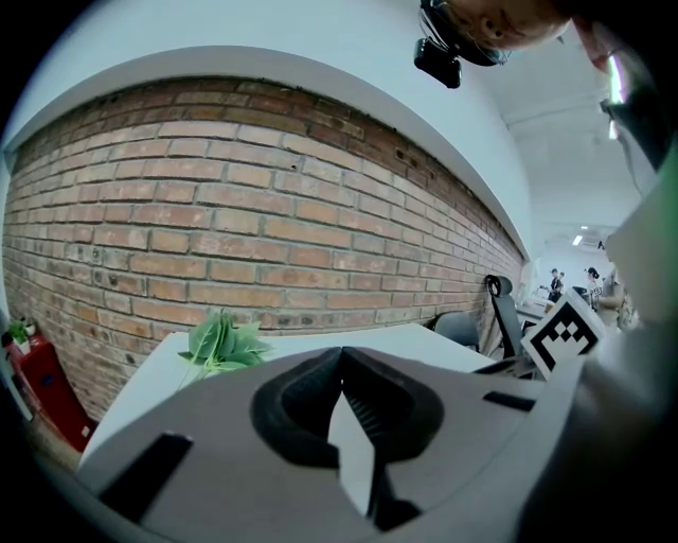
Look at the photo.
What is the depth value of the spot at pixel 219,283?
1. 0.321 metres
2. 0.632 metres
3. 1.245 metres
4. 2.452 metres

1.

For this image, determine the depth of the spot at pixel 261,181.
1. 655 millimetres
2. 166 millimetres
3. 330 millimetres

3.

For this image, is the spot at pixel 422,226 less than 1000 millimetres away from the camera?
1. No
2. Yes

2.

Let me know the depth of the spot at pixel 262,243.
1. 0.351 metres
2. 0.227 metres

1.

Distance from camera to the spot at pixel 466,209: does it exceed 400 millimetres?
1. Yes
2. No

1.

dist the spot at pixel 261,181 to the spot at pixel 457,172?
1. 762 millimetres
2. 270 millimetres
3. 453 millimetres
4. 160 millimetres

1.

